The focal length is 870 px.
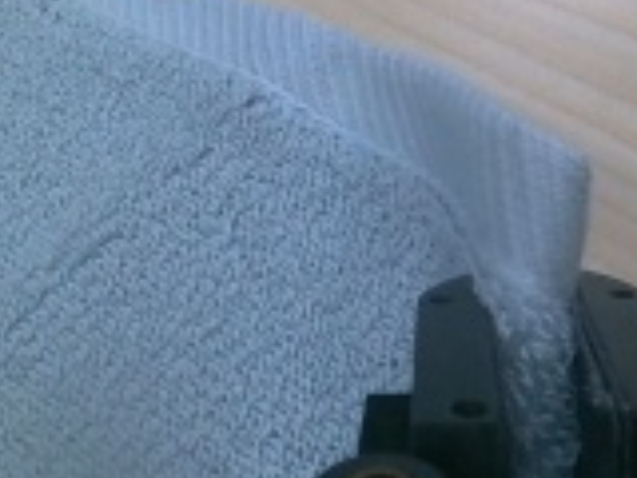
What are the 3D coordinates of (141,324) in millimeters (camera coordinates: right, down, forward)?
(-22, 11, 114)

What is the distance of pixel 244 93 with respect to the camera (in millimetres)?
147

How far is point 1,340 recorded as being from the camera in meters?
0.12

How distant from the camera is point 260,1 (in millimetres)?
164

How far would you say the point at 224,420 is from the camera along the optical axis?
0.328 ft

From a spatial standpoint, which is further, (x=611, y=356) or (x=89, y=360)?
(x=89, y=360)

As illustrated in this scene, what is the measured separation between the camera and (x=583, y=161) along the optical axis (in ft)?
0.39

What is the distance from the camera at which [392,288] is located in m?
0.11

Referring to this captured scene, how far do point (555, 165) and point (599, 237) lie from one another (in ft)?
0.04

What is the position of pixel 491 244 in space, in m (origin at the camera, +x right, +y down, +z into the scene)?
(0.022, 0.001, 0.106)

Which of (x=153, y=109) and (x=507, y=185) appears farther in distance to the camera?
(x=153, y=109)

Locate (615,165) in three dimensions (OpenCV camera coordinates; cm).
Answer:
(4.6, -1.2, 13.0)

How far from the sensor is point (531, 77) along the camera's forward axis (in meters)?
0.14

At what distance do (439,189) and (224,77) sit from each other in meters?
0.05

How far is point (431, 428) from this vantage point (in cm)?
7.3

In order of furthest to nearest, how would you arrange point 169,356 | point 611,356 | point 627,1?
point 627,1 > point 169,356 > point 611,356

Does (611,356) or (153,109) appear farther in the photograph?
(153,109)

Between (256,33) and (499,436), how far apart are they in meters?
0.10

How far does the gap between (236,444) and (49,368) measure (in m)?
0.03

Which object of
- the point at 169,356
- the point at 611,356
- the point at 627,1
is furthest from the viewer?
the point at 627,1

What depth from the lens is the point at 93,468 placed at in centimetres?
10.0

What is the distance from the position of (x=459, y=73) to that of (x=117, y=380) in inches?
3.03

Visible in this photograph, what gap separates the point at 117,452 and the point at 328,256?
0.04m
